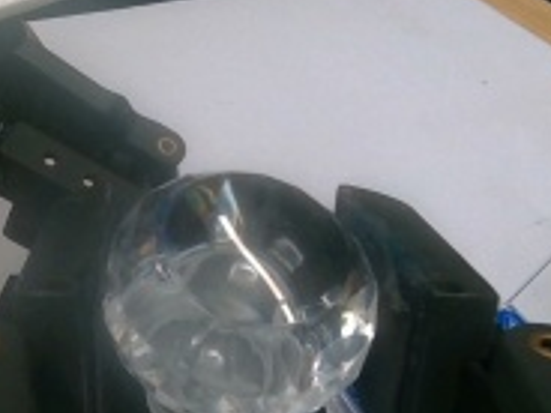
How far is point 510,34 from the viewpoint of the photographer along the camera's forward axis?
1.636 feet

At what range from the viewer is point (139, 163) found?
0.503 feet

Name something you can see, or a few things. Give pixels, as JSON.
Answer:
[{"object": "clear glass knob", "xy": [235, 297]}]

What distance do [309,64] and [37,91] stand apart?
1.001ft

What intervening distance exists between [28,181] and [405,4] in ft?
1.406

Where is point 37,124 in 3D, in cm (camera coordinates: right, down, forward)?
(-5.5, -1.9, 14.4)

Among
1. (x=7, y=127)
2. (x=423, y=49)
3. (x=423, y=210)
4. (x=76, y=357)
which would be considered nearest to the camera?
(x=76, y=357)

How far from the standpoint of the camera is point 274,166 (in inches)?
13.74

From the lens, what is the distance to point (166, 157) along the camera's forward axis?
15.4cm

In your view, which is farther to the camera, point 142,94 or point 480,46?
point 480,46

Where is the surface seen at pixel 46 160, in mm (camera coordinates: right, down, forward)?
(-51, -10, 138)

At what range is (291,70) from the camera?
42.2cm

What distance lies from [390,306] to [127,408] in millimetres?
41

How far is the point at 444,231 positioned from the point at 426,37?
0.645ft

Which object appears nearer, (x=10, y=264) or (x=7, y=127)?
(x=7, y=127)

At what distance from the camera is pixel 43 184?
13.9 cm

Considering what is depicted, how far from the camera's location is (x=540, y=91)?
44.5 centimetres

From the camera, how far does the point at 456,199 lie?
1.153ft
